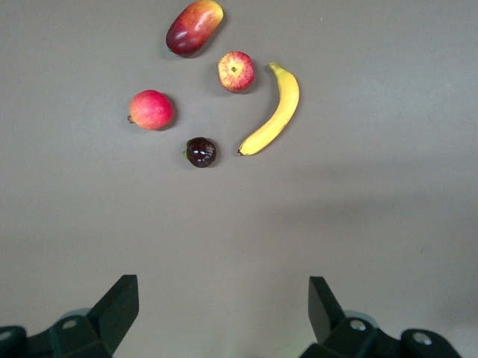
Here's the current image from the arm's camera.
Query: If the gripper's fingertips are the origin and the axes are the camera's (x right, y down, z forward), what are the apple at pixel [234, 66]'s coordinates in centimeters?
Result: (-0.2, -27.2, 35.8)
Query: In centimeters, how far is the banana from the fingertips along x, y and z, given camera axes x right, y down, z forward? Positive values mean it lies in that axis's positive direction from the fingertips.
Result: (4.3, -14.2, 40.2)
